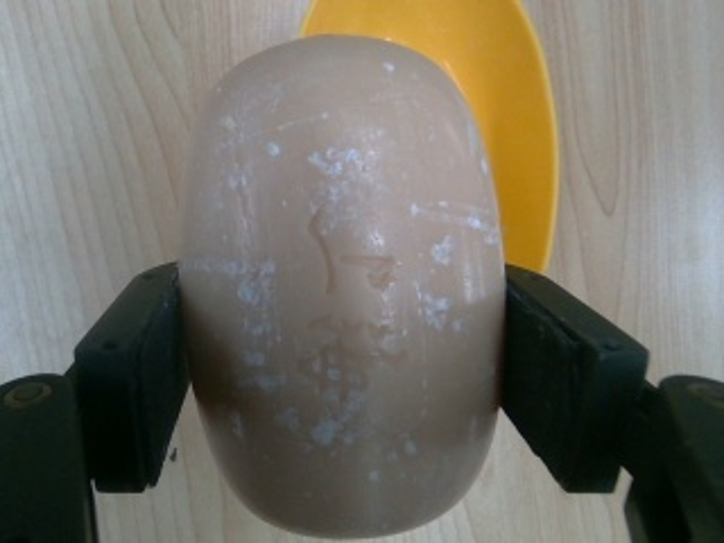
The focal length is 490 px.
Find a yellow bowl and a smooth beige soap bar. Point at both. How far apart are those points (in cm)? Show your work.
Yellow bowl: pixel (473, 35), depth ≈ 13.8 cm
Smooth beige soap bar: pixel (342, 279), depth ≈ 6.6 cm
Offset across the image ≈ 8.1 cm
Depth offset = 13.8 - 6.6 = 7.2 cm
Distance = √(offset across the image² + depth offset²) = √(8.1² + 7.2²) = 10.8 cm
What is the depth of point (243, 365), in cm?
7.2
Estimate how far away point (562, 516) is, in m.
0.21
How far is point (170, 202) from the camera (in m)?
0.19
